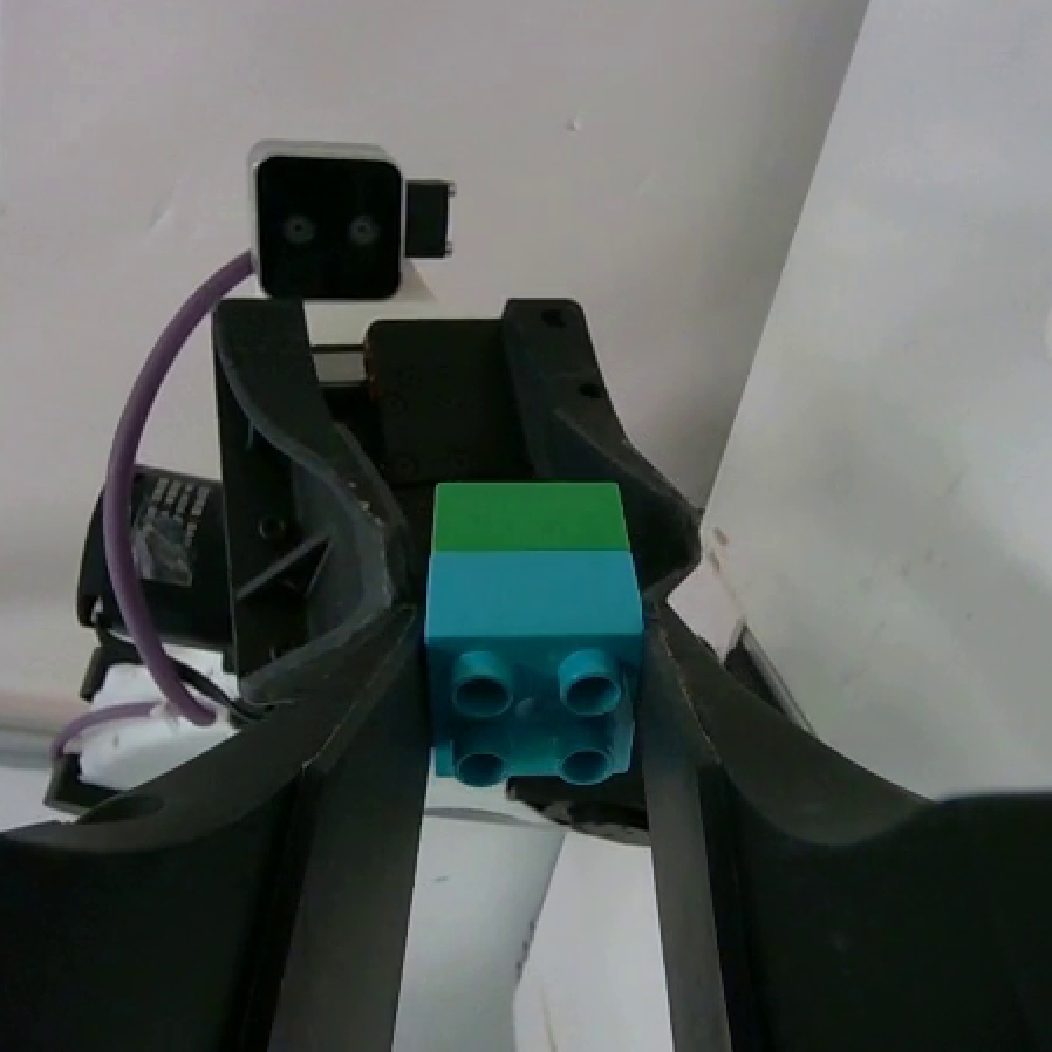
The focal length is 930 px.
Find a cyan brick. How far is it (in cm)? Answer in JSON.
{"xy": [526, 673], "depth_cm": 13.3}
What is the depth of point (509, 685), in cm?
13.0
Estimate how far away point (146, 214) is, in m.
0.645
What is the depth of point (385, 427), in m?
0.247
